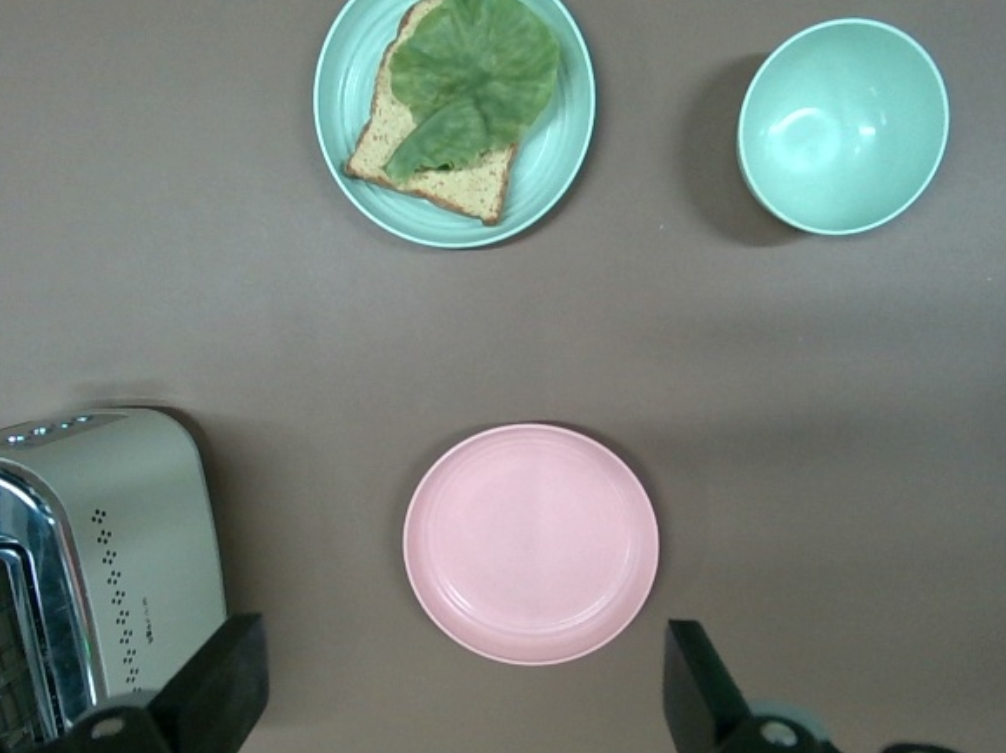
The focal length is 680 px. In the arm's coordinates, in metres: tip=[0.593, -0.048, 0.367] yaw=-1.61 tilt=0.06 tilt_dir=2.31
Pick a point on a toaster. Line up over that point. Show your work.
Toaster: pixel (84, 574)
Where the gripper would land: (517, 418)
Gap right in the image ~ -0.248 m
Gap up in the image ~ -0.062 m
Image right, in the arm's axes = (cos(yaw), sin(yaw)) = (cos(-1.61), sin(-1.61)) = (-0.039, -0.999)
Image up, in the arm's axes = (-sin(yaw), cos(yaw)) = (0.999, -0.039)
Move = gap right * image right + gap up * image up = -0.248 * (-0.039, -0.999) + (-0.062) * (0.999, -0.039) = (-0.052, 0.250) m
New position = tip + move = (0.593, -0.048) + (-0.052, 0.250) = (0.541, 0.202) m
Distance to move = sqrt((-0.052)**2 + 0.250**2) = 0.255 m
Lined up already (within 0.02 m)? 0.255 >= 0.02, so no
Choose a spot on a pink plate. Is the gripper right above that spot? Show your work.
Pink plate: pixel (529, 524)
Where the gripper would land: (517, 418)
Gap right in the image ~ 0.008 m
Gap up in the image ~ -0.086 m
Image right, in the arm's axes = (cos(yaw), sin(yaw)) = (cos(-1.61), sin(-1.61)) = (-0.039, -0.999)
Image up, in the arm's axes = (-sin(yaw), cos(yaw)) = (0.999, -0.039)
Move = gap right * image right + gap up * image up = 0.008 * (-0.039, -0.999) + (-0.086) * (0.999, -0.039) = (-0.086, -0.005) m
New position = tip + move = (0.593, -0.048) + (-0.086, -0.005) = (0.507, -0.053) m
Distance to move = sqrt((-0.086)**2 + (-0.005)**2) = 0.086 m
Lined up (within 0.02 m)? 0.086 >= 0.02, so no
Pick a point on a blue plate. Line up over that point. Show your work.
Blue plate: pixel (557, 141)
Where the gripper would land: (517, 418)
Gap right in the image ~ 0.034 m
Gap up in the image ~ 0.205 m
Image right, in the arm's axes = (cos(yaw), sin(yaw)) = (cos(-1.61), sin(-1.61)) = (-0.039, -0.999)
Image up, in the arm's axes = (-sin(yaw), cos(yaw)) = (0.999, -0.039)
Move = gap right * image right + gap up * image up = 0.034 * (-0.039, -0.999) + 0.205 * (0.999, -0.039) = (0.203, -0.042) m
New position = tip + move = (0.593, -0.048) + (0.203, -0.042) = (0.796, -0.090) m
Distance to move = sqrt(0.203**2 + (-0.042)**2) = 0.207 m
Lined up already (within 0.02 m)? 0.207 >= 0.02, so no
